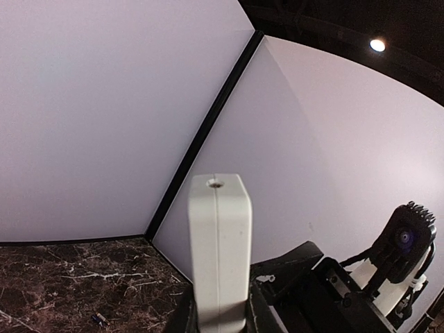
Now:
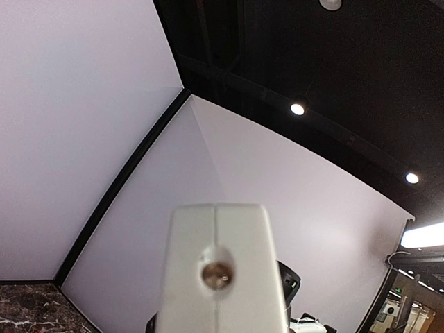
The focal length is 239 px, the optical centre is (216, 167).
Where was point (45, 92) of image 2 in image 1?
[112, 54]
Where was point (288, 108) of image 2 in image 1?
[368, 45]
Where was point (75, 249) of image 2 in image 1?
[165, 202]
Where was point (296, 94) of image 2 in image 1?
[374, 29]
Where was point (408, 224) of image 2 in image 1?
out of view
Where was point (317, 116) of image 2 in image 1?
[399, 52]
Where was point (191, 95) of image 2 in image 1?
[265, 36]
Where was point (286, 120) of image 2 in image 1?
[368, 57]
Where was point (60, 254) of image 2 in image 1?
[149, 208]
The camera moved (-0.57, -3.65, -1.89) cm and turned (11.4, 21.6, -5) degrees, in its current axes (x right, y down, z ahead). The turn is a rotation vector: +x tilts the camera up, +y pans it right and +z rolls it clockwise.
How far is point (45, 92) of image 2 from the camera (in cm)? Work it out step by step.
In image 1: (112, 54)
Lens distortion: too large to triangulate
Depth: about 43.4 cm
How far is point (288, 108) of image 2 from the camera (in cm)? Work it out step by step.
In image 1: (368, 45)
Lens distortion: too large to triangulate
Depth: about 259.9 cm
